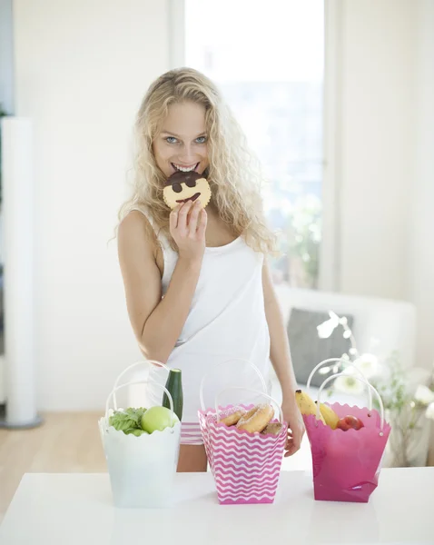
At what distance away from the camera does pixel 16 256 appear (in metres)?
4.07

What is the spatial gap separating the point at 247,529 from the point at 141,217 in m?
0.70

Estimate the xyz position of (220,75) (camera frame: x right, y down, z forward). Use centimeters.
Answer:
(2, -126, 453)

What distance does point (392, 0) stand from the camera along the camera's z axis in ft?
14.3

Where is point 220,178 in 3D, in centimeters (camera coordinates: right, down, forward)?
(1, -22, 162)

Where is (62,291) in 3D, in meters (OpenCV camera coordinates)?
(-0.98, 0.12, 4.49)

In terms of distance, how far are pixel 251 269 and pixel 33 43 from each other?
3.33m

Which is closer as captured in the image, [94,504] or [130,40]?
[94,504]

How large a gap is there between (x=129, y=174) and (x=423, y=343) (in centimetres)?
202

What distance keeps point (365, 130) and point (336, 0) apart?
32.4 inches

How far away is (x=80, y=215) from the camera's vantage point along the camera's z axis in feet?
14.6

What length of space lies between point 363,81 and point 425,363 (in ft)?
5.83

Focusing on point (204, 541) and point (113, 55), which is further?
point (113, 55)

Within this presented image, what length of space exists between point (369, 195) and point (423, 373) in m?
1.50

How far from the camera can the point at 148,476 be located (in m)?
1.19

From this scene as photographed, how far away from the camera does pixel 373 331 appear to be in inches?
138

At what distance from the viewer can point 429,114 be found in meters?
4.12

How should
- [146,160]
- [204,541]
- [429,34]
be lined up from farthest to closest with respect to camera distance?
[429,34]
[146,160]
[204,541]

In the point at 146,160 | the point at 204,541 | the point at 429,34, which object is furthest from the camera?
the point at 429,34

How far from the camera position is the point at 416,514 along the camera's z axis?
1207mm

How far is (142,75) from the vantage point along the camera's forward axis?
4414 mm

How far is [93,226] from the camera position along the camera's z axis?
4.47 meters
